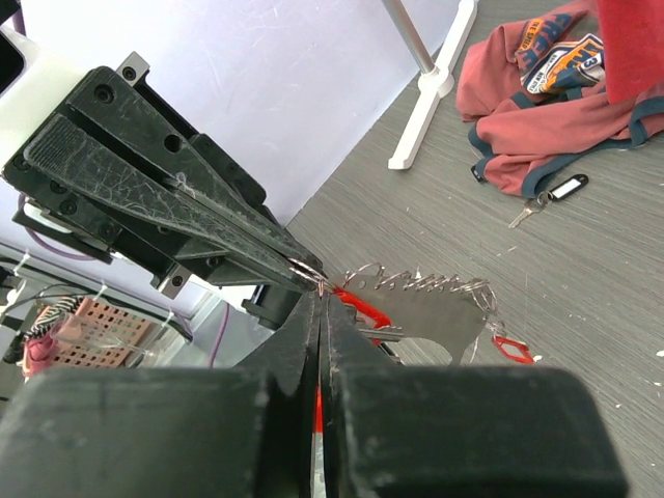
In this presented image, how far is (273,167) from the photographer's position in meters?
0.810

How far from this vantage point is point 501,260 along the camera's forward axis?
1.653ft

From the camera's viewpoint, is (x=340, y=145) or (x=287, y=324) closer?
(x=287, y=324)

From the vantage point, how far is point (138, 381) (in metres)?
0.034

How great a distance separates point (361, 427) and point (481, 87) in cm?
61.9

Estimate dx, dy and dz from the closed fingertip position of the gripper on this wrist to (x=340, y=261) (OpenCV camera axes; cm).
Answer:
(2.6, -0.4, 53.2)

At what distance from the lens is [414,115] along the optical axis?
2.276ft

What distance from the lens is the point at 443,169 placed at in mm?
629

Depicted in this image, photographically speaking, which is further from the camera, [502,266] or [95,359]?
[95,359]

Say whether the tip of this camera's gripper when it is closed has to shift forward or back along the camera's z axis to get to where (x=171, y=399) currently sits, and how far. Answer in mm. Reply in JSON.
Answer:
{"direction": "back", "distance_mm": 117}

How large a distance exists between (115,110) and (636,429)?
45.8 centimetres

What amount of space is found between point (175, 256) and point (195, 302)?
0.707 meters

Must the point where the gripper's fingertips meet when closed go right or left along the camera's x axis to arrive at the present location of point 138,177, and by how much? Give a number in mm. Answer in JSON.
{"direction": "left", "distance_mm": 74}

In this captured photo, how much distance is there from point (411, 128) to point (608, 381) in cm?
46.7

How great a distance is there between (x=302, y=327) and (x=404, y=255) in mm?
511

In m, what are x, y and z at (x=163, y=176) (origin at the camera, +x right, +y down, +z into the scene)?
(-0.068, -0.032, 0.170)

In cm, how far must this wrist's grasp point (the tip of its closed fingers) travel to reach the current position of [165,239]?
9.0

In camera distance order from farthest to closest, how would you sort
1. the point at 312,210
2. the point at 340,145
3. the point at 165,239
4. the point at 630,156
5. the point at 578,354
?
1. the point at 340,145
2. the point at 312,210
3. the point at 630,156
4. the point at 578,354
5. the point at 165,239

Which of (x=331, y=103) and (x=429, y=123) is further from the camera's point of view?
(x=331, y=103)

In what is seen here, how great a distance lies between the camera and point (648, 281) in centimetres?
39.8

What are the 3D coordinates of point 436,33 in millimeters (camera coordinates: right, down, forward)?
(223, -446, 820)

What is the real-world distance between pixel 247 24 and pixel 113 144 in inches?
23.56

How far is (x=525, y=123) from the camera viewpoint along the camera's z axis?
1.669 ft

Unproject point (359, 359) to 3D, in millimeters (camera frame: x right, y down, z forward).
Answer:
(7, 22, 86)

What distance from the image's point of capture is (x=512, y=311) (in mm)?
468

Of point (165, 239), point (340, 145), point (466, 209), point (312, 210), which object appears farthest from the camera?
point (340, 145)

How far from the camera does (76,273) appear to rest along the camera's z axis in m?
0.712
